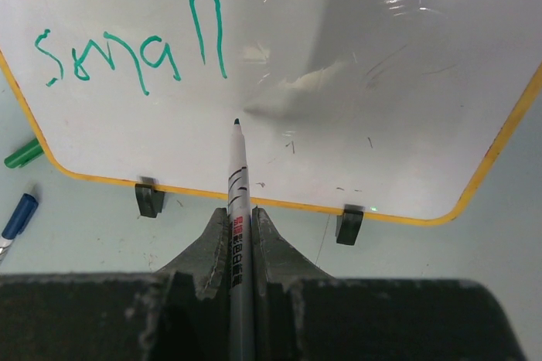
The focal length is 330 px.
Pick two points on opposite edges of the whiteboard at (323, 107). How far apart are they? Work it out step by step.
Actual span ~ 30.1 cm
Opposite edges: (22, 107), (527, 107)
Span in pixels = 527 - 22 = 505 px
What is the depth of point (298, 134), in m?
0.199
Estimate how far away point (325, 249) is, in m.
0.255
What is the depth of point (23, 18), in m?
0.185
